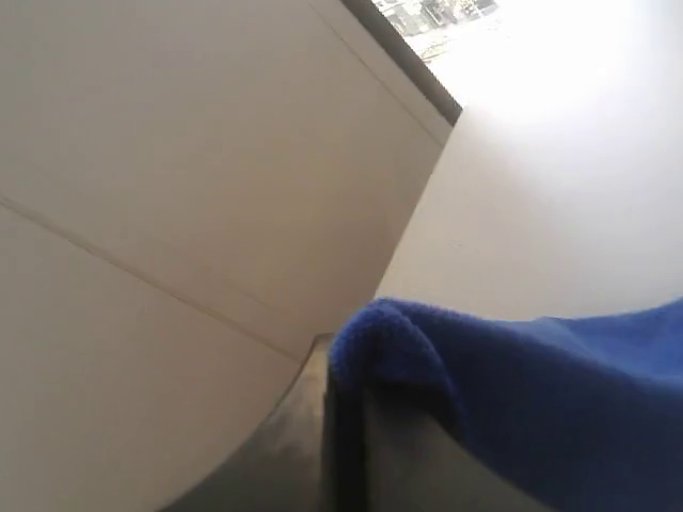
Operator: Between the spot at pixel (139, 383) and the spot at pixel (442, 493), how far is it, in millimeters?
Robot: 784 millimeters.
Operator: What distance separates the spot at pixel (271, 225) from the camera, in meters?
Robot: 0.840 meters.
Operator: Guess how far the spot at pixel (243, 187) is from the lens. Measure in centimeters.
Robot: 81.4 centimeters.
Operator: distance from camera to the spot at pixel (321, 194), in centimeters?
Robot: 87.0 centimeters.
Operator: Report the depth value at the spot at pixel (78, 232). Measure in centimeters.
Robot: 71.1 centimeters.
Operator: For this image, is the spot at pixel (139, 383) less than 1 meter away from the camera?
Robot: Yep.
